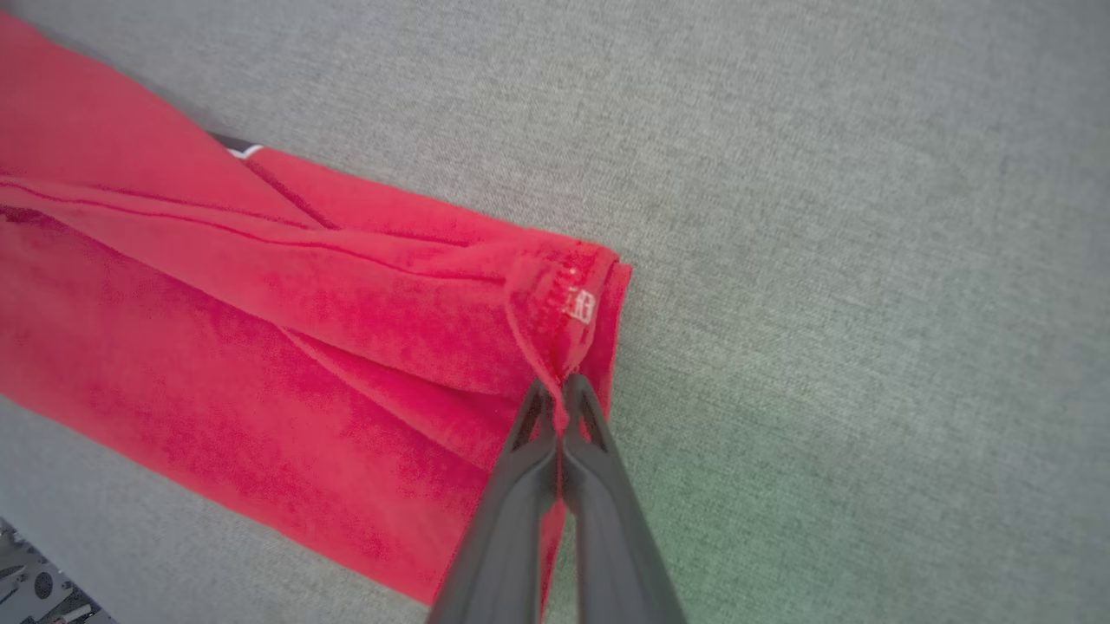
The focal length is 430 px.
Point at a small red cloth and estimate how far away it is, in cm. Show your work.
Position in the image: (290, 328)
Edge pixels: (194, 491), (320, 167)
Size in pixels = sqrt((320 - 194)^2 + (491 - 167)^2) = 348 px
True size ≈ 11.8 cm
Depth = focal length * true size / size in pixels = 430 * 11.8 / 348 = 14.6 cm
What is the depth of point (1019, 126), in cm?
13.1
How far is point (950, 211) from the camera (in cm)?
12.7
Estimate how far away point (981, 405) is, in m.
0.115
